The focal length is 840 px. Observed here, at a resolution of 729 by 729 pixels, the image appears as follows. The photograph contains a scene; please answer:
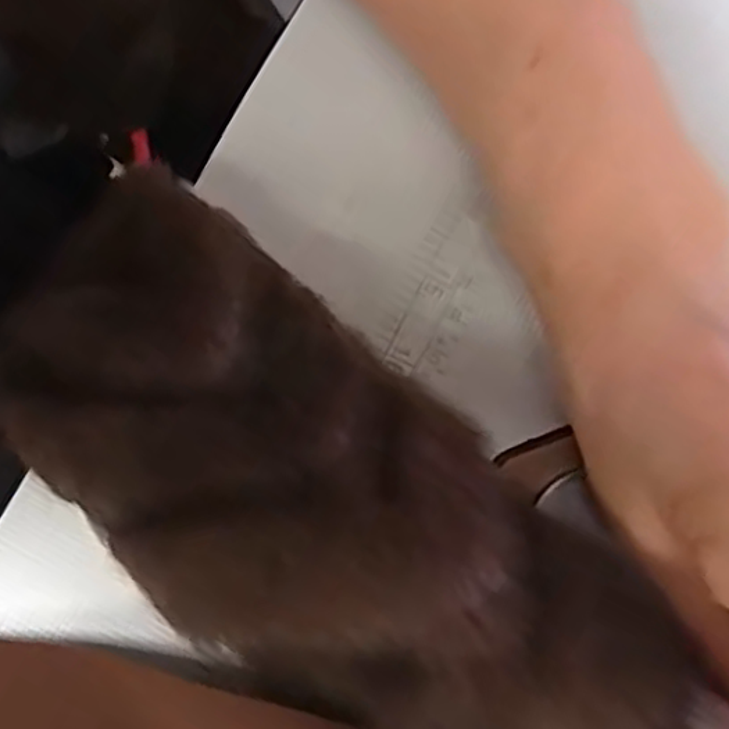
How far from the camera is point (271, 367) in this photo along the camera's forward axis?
0.206 meters

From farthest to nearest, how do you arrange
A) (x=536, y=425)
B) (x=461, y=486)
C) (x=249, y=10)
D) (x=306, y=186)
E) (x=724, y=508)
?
1. (x=249, y=10)
2. (x=306, y=186)
3. (x=536, y=425)
4. (x=461, y=486)
5. (x=724, y=508)

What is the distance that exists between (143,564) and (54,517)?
29 millimetres

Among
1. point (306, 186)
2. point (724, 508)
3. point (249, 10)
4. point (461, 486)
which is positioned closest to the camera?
point (724, 508)

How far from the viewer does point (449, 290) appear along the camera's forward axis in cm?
23.6

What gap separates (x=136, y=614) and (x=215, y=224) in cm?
10.3

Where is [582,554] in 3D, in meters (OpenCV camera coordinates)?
(0.048, 0.042, 0.184)

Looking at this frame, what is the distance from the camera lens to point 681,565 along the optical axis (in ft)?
0.597

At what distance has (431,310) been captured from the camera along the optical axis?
0.235 metres

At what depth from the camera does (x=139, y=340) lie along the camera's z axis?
0.210m

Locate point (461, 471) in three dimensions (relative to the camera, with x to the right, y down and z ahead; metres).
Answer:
(0.022, 0.024, 0.190)

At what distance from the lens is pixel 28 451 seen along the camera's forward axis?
0.211 m

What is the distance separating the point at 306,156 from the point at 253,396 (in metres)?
0.084

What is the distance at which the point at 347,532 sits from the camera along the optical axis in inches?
7.11

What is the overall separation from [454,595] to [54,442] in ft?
0.353

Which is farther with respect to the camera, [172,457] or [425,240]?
[425,240]

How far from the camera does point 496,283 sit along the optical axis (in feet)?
0.770

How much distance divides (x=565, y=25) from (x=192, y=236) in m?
0.105

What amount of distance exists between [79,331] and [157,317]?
21 millimetres

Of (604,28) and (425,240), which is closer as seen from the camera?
(604,28)

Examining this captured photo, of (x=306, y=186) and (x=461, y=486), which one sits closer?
(x=461, y=486)

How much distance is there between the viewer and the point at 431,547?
0.576 feet

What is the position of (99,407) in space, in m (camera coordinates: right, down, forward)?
(-0.066, 0.011, 0.207)
